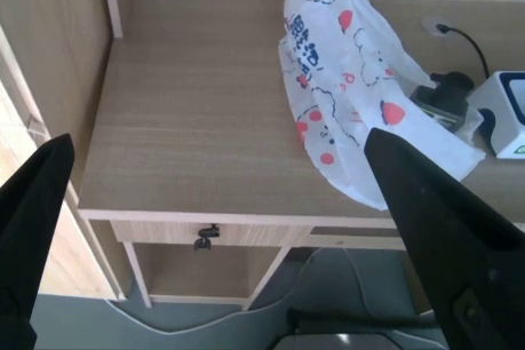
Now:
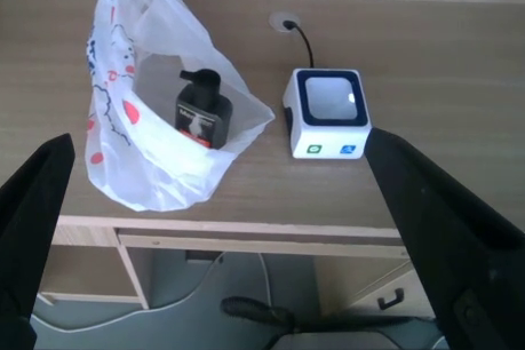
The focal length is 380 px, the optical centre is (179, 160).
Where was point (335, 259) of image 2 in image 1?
hidden
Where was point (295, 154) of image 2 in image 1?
[500, 155]
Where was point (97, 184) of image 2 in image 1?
[338, 185]
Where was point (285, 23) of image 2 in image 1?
[438, 27]
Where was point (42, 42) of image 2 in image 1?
[208, 45]
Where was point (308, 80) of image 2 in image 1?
[511, 82]
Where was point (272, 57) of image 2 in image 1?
[437, 60]
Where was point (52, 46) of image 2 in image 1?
[218, 48]
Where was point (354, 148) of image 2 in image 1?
out of view
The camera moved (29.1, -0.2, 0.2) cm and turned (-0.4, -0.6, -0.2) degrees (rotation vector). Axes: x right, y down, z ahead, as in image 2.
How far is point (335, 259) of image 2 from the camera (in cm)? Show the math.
Same point in image 1: hidden, so can't triangulate
Depth by eye ≈ 100.6 cm
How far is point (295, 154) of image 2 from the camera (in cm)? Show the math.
Same point in image 1: (500, 155)
Lens distortion: small
Without the rotation = (500, 155) rotated by (0.4, 0.6, 0.2) degrees = (507, 153)
Shift in x = 507 - 295 = 212 px
Pixels from centre = 507 - 179 = 328 px
Depth = (focal length × move right - pixels from centre × move ahead) / shift = (380 × 29.1 - 328 × 0.2) / 212 = (11058 - 65.6) / 212 = 10992.4 / 212 = 51.9 cm
